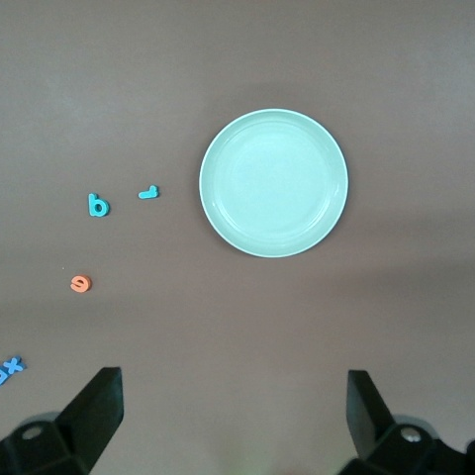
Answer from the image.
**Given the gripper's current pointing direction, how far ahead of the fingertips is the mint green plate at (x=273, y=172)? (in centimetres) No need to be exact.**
38 centimetres

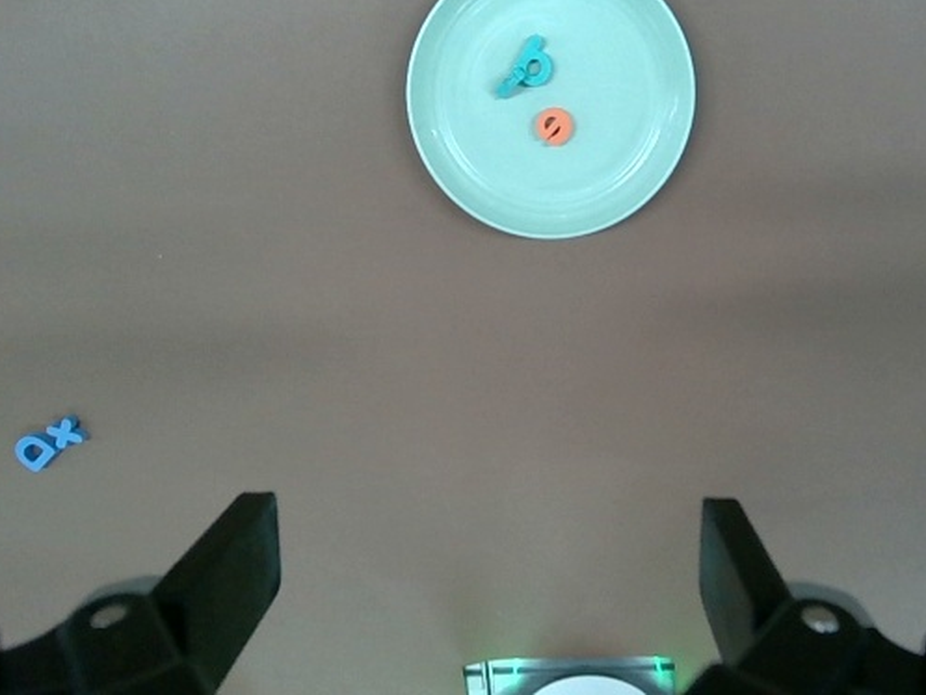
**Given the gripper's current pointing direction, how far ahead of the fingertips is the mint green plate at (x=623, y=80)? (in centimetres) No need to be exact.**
36 centimetres

